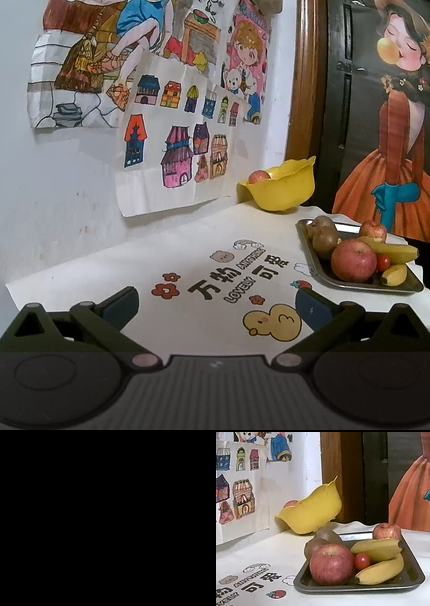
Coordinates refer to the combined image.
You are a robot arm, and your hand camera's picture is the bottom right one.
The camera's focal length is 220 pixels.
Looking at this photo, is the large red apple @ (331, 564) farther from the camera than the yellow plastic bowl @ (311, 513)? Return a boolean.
false
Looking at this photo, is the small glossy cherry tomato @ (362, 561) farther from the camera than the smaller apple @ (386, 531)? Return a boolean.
false
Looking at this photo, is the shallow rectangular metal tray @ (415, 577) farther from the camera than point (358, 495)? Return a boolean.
false
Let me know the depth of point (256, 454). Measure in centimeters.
about 63.6 centimeters
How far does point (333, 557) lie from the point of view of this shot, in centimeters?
about 33.6 centimeters
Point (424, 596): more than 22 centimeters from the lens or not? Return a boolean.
true
